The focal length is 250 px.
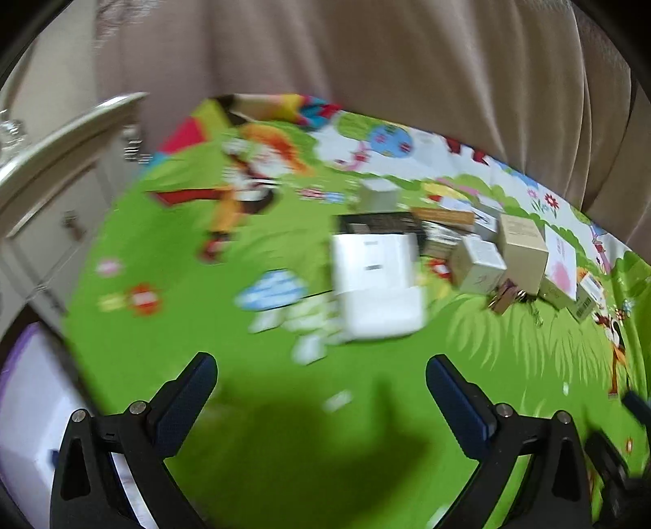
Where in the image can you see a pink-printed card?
(563,265)

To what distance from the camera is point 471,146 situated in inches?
16.02

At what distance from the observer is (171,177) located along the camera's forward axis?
0.733 feet

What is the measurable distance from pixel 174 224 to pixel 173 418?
209 mm

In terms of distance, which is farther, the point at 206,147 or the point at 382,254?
the point at 206,147

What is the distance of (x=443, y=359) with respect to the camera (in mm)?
98

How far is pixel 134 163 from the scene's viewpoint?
1.098ft

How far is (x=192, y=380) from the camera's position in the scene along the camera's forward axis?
0.083m

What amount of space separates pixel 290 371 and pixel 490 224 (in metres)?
0.270

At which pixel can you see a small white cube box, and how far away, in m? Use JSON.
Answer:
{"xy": [478, 265], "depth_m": 0.189}

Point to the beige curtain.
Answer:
(366,53)

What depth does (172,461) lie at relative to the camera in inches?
4.25

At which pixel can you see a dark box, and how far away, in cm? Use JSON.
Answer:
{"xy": [378, 223], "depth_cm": 21.7}

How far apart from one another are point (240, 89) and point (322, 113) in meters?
0.186

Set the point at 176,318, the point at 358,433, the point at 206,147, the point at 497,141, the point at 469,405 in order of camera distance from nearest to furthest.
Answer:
the point at 469,405, the point at 358,433, the point at 176,318, the point at 206,147, the point at 497,141

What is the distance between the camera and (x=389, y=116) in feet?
1.448

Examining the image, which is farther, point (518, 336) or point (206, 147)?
point (206, 147)

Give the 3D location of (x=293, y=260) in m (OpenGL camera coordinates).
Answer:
(-0.026, 0.019, -0.236)

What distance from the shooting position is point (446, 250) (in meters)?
0.235

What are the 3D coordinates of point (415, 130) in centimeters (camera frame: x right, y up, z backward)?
(20.1, 32.0, -43.5)

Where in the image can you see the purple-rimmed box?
(24, 390)

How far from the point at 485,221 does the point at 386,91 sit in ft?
1.152

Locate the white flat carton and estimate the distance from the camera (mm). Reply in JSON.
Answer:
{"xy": [376, 285], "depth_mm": 179}
